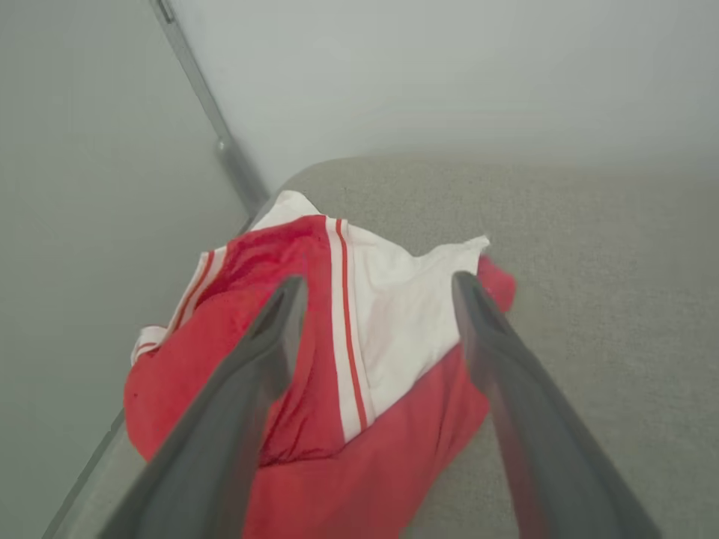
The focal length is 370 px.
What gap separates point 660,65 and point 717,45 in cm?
5.5

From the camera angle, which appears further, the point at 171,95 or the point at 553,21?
the point at 171,95

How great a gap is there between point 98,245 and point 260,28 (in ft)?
1.19

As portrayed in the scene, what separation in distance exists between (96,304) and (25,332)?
8.5 cm

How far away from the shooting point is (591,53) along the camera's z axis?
0.39 m

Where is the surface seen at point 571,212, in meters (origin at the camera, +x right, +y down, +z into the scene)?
(0.184, -0.050, 0.299)

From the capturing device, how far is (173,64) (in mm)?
541

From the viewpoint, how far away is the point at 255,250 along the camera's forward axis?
266mm

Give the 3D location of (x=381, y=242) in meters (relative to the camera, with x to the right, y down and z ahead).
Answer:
(0.016, -0.020, 0.269)

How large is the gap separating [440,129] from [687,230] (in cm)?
34.9

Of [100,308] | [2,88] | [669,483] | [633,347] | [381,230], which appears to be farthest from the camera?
[100,308]

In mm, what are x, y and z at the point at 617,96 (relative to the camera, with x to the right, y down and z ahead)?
(316, -214, 407)

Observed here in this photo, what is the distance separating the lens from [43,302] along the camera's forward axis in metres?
0.45

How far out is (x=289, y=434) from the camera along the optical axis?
18.7 cm

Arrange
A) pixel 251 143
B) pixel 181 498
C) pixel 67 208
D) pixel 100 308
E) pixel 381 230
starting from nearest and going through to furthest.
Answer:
1. pixel 181 498
2. pixel 381 230
3. pixel 67 208
4. pixel 100 308
5. pixel 251 143

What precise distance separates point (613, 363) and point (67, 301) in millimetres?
586

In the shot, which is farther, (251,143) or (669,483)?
(251,143)

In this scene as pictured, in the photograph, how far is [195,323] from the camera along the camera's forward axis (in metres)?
0.24

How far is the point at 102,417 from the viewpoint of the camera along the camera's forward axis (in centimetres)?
55.4

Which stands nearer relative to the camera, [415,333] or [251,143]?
[415,333]

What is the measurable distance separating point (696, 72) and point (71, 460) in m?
0.93

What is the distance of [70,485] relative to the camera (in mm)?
524

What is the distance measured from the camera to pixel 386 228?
322mm
